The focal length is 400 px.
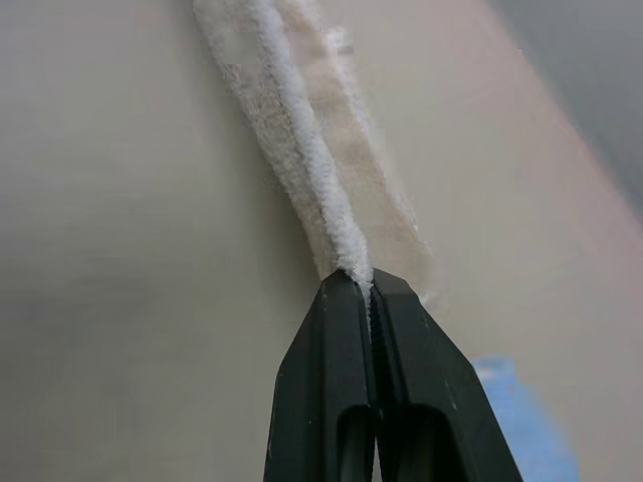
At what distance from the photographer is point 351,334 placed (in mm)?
69

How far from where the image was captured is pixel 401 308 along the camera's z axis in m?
0.07

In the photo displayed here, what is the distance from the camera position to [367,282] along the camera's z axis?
8.3cm

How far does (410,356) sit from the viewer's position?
0.06m

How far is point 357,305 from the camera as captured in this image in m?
0.08
